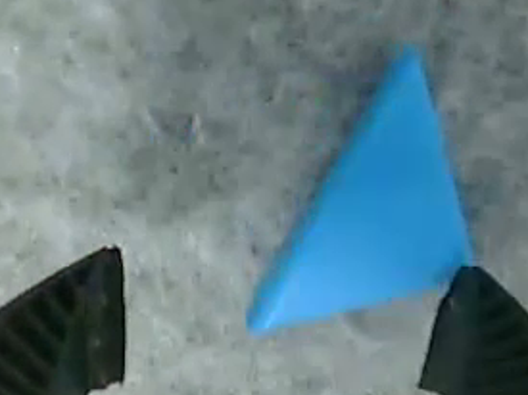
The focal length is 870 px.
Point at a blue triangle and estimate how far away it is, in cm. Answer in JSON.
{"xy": [379, 202], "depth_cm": 12.3}
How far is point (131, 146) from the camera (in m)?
0.13
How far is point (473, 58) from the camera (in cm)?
12.2
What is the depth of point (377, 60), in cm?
12.3
